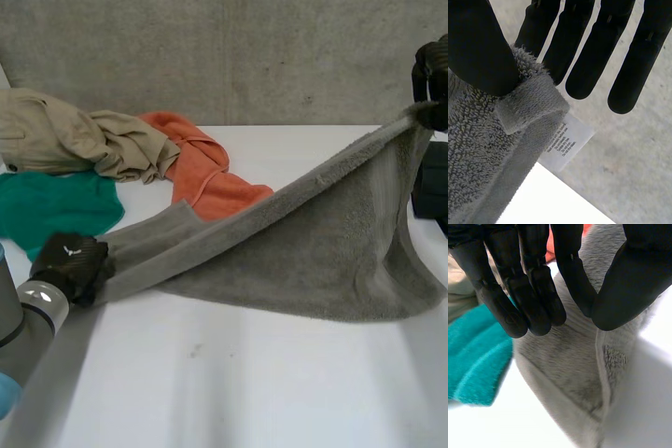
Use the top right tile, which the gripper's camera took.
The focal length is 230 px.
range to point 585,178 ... 65.4 cm
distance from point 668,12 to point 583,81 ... 5.7 cm
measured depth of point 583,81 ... 14.2 cm
